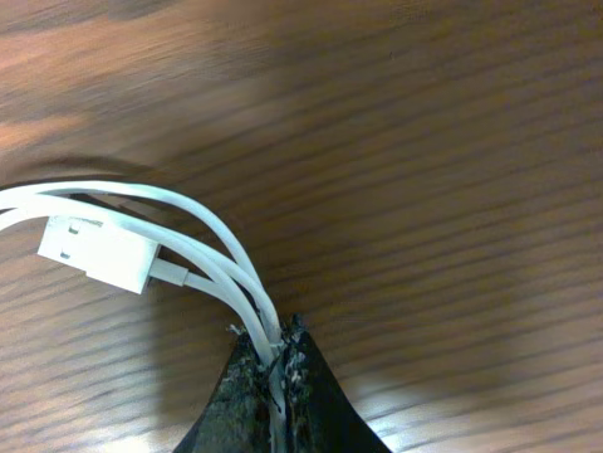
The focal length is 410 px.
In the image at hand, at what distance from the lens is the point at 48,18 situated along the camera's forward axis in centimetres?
9.1

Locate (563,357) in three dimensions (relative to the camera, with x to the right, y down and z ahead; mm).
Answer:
(62, 31, 102)

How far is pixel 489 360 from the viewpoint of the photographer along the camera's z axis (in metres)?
0.101

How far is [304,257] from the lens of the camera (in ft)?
0.320

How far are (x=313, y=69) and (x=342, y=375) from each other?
0.239 feet

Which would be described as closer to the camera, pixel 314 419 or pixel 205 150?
pixel 314 419

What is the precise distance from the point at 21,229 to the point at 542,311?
0.127 m

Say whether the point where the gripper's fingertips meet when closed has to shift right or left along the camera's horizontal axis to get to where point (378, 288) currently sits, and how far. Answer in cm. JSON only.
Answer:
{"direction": "right", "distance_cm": 2.7}

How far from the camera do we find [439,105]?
97mm

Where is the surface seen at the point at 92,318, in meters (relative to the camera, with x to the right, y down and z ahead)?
(-0.051, 0.023, 0.096)

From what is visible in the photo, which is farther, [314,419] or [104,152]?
[104,152]

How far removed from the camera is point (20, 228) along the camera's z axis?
9.4 cm

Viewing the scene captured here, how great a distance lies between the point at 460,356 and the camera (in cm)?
10.1

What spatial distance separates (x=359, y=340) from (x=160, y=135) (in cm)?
6.8

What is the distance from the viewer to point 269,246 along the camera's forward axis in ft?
0.318

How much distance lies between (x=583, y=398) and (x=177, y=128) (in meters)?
0.116

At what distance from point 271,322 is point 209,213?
0.096 ft

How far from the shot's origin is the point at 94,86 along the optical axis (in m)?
0.093

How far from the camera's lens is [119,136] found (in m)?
0.094

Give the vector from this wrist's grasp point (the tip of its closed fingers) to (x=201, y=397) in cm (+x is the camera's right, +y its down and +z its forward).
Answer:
(-1.6, 0.7, 0.4)

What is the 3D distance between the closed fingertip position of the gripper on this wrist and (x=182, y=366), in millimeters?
21

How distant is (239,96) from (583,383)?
10.6cm

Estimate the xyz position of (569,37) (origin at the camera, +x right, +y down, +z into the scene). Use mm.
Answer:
(61, -43, 98)

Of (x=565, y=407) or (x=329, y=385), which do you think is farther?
(x=565, y=407)
